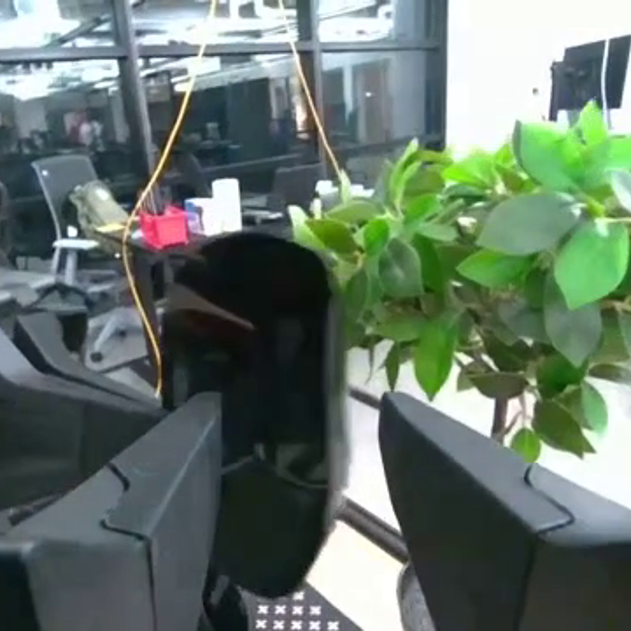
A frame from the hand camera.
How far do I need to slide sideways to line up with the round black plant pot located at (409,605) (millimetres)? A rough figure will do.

right by 102 mm

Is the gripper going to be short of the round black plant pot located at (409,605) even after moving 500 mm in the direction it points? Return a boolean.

false

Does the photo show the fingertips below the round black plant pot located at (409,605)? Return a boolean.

false

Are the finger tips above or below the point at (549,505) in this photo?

above

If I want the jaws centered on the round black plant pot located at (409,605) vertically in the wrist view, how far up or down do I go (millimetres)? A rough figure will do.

down by 291 mm

